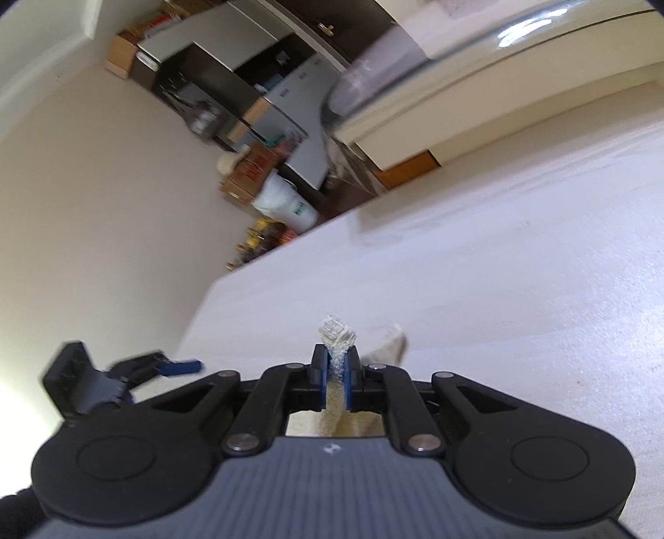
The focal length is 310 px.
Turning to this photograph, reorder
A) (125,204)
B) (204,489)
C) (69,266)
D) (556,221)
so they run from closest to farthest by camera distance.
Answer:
(204,489) < (556,221) < (69,266) < (125,204)

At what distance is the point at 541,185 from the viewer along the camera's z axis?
0.490 feet

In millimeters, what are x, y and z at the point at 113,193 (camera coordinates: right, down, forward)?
(-1378, -545, 1528)

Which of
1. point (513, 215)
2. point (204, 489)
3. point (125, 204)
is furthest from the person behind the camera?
point (125, 204)

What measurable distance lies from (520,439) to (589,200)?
14.1 centimetres

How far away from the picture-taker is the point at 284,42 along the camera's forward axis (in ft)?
7.813

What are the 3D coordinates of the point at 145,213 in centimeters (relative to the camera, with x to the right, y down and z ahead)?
(-118.7, -42.5, 166.5)

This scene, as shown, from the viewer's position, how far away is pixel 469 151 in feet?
0.708

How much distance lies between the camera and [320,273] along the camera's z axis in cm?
29.9

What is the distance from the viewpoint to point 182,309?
68.89 inches

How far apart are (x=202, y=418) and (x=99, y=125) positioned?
235.6 cm

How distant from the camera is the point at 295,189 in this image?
212.9 centimetres

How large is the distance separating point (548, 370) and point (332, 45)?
3464 millimetres

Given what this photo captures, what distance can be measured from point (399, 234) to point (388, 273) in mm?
38

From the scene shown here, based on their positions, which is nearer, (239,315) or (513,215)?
(513,215)

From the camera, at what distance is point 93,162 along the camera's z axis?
1.433 metres

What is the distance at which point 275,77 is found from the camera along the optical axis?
2.442m

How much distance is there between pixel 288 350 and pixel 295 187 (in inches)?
79.49

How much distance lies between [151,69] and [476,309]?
8.144 ft

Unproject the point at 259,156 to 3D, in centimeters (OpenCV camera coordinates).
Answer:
(-50.1, -85.3, 196.0)

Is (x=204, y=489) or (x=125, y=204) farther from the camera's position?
(x=125, y=204)

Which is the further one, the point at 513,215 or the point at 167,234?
the point at 167,234

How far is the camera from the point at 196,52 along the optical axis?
1.711m
